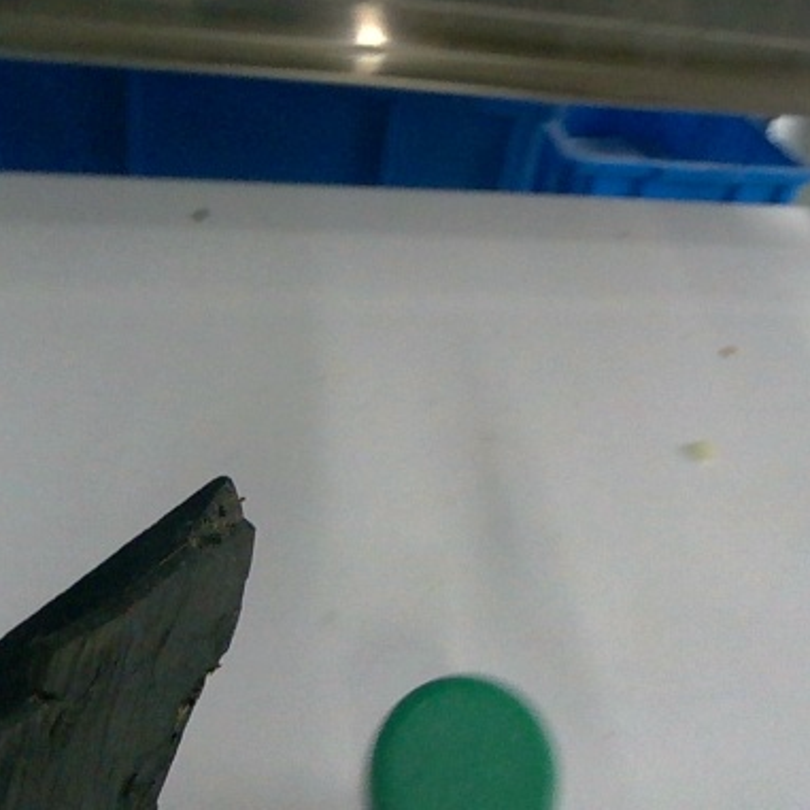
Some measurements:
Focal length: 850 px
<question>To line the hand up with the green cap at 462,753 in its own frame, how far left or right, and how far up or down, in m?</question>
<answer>The gripper should go 0.020m left and 0.083m down.</answer>
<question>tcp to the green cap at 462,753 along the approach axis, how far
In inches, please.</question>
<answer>The green cap at 462,753 is 0.8in ahead.</answer>
